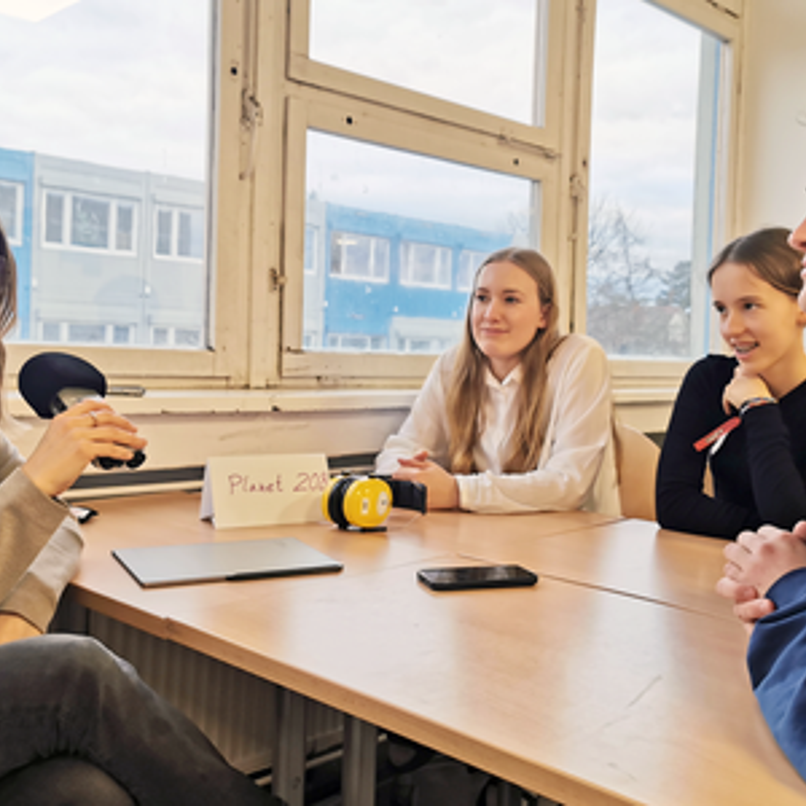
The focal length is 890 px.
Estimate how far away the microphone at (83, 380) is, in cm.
138.2
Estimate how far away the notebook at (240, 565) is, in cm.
134.8
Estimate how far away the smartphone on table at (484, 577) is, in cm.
125.6
